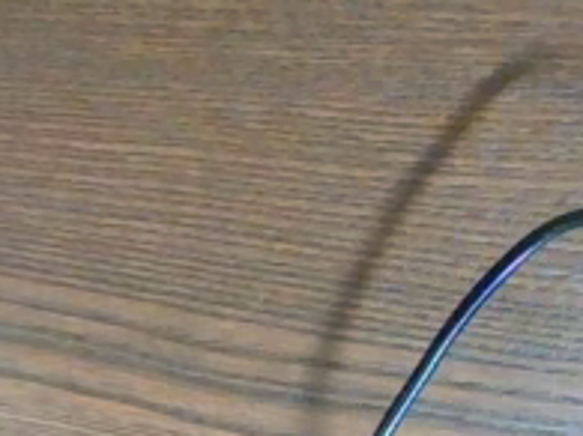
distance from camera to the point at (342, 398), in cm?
24 cm

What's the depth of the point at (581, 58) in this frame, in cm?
22 cm

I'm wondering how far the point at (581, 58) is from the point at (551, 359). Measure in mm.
67 mm

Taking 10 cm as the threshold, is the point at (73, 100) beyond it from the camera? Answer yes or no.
Yes

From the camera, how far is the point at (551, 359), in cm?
24 cm

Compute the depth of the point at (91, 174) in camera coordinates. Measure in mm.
243 mm

